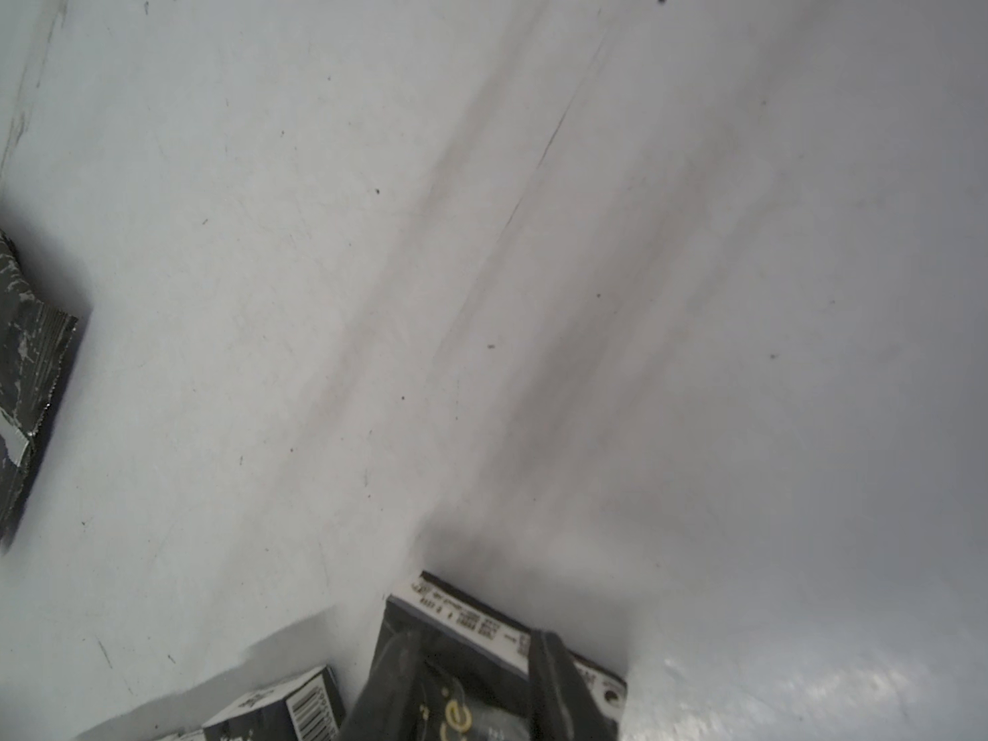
Does reaching the black packet near x=270, y=738 mean moving the hand left or right? Answer: left
In the wrist image, what vertical offset does the black packet near x=270, y=738 have from the end effector's pointing axis (cm)? Use signs: + is up. Answer: -6.0
Ignoring left-right and up-down, how far ahead of the fingers along the gripper's axis is the black packet near x=270, y=738 (cm)? Answer: 1.8
